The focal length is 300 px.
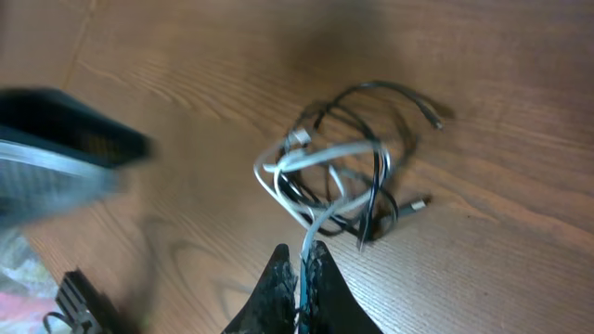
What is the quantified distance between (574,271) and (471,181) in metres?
0.101

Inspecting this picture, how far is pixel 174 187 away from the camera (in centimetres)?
49.5

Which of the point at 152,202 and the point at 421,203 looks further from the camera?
the point at 152,202

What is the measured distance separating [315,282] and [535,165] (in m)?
0.284

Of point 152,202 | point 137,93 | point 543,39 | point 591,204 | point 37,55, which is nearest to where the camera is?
point 591,204

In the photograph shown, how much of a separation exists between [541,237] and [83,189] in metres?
0.340

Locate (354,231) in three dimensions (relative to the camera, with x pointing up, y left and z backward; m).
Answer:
(-0.073, -0.066, -0.333)

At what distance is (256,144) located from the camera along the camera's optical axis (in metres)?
0.423

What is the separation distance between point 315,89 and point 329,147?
8.3 cm

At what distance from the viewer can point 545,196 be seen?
25.6 cm

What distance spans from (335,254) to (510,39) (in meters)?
0.281

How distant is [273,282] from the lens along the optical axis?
75 mm

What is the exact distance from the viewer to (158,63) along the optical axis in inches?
22.79

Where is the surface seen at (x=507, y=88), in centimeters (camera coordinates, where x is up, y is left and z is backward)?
(7.3, -20.2, -28.4)

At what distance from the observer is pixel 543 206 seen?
0.838 ft

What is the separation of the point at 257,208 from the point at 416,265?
0.205 m

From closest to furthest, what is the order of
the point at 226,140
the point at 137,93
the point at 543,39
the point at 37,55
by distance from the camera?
the point at 543,39 → the point at 226,140 → the point at 137,93 → the point at 37,55

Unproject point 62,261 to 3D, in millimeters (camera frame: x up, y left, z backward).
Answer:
(-204, 494, -637)

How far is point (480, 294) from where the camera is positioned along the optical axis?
267 millimetres

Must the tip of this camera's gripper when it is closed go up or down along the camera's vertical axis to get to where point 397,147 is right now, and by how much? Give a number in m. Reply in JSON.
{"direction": "up", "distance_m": 0.054}

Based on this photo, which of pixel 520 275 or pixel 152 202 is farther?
pixel 152 202

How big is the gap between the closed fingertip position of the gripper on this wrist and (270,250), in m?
0.299

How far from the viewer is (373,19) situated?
0.366m

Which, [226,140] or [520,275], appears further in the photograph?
[226,140]

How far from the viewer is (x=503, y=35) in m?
0.293

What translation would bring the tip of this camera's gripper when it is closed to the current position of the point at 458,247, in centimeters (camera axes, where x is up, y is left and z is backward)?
(-4.2, -15.5, -18.7)

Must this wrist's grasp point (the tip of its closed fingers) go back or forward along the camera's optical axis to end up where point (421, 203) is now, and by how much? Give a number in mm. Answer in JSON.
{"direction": "forward", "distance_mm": 209}
